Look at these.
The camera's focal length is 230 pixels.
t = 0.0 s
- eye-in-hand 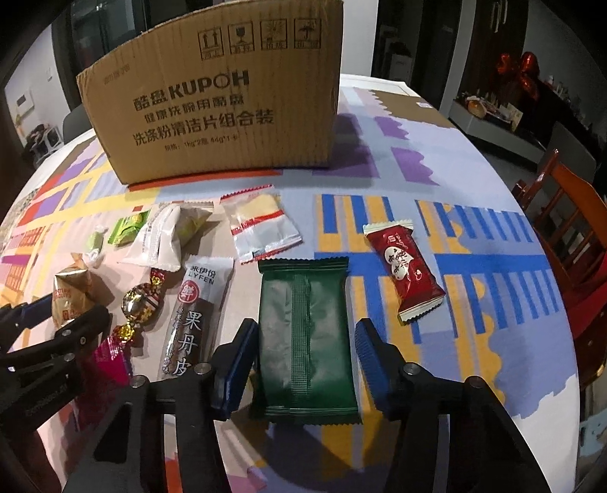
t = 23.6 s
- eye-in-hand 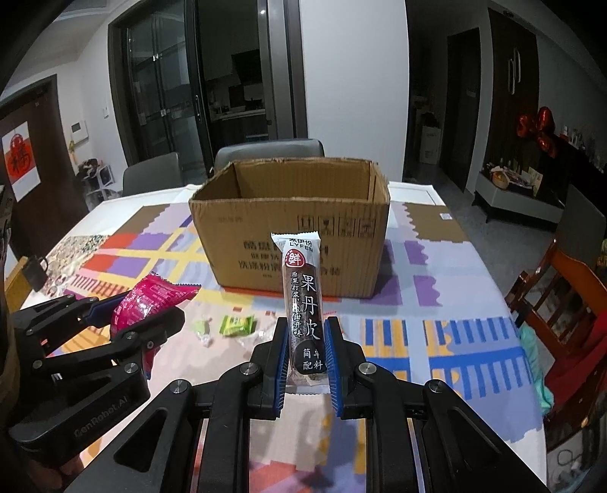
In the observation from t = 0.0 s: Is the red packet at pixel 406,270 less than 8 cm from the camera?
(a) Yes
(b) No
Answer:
b
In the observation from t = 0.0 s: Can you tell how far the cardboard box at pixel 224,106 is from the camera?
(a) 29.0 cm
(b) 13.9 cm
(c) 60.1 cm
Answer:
b
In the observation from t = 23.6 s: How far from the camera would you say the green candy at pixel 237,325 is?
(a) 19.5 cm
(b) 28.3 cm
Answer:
b
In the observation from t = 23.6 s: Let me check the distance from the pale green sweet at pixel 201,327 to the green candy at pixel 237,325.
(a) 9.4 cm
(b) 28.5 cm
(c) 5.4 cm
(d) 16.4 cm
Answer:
c
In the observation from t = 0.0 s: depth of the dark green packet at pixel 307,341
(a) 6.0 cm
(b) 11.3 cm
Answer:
b
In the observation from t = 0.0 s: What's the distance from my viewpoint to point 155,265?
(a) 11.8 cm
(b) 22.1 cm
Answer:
a
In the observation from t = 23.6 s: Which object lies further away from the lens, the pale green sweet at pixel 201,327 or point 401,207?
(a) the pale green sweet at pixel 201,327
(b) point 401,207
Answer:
b
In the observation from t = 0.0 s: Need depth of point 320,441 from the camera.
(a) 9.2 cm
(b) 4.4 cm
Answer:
a
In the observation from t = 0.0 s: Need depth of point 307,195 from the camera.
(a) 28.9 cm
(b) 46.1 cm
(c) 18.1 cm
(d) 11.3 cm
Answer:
c
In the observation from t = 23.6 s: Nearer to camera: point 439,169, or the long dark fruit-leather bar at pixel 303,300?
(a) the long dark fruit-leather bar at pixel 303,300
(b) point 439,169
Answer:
a
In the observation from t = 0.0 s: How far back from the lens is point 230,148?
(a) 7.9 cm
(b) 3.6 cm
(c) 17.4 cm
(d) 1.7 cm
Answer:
c
